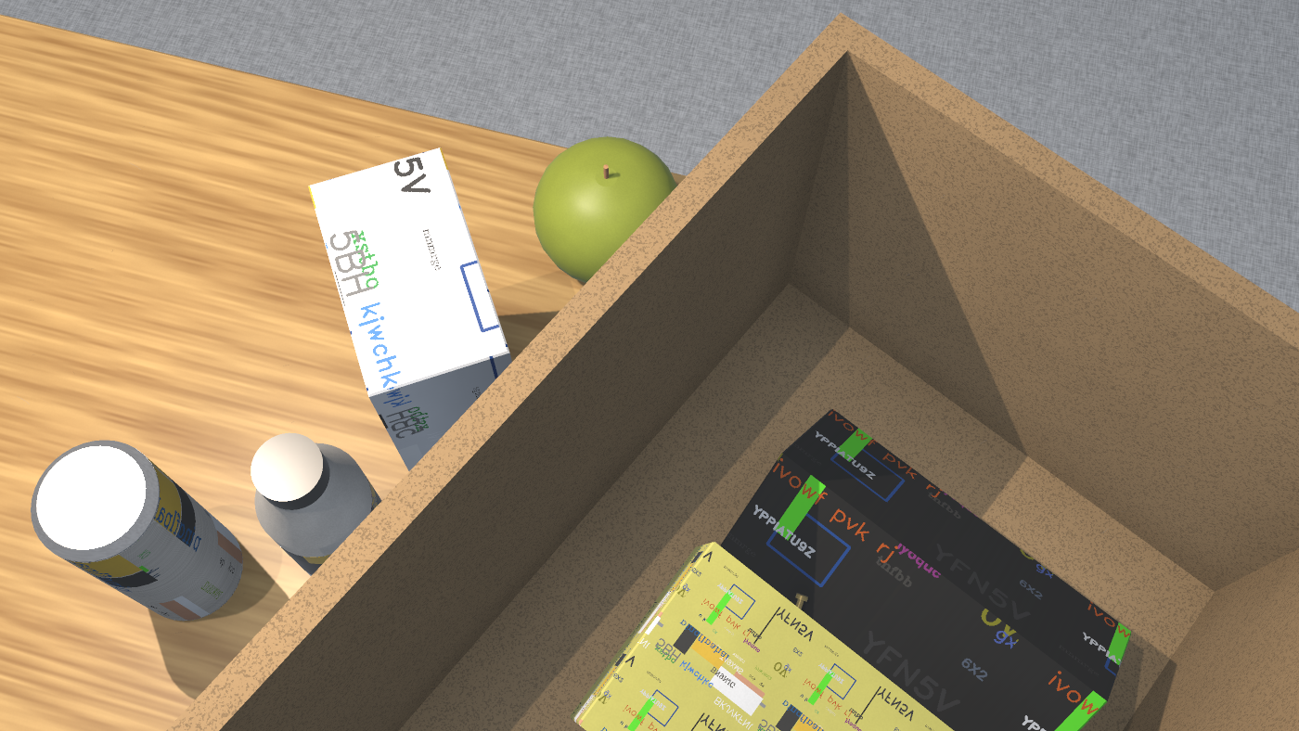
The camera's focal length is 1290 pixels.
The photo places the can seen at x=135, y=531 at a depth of 53.7 centimeters.
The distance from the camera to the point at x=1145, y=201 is 156.0 centimeters.
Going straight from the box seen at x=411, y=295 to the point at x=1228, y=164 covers 134.3 centimeters.
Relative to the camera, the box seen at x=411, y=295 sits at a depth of 52.8 centimeters.
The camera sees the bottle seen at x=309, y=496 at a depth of 54.1 centimeters.
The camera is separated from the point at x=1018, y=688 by 56.7 centimeters.
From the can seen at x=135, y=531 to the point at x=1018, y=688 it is 38.3 centimeters.
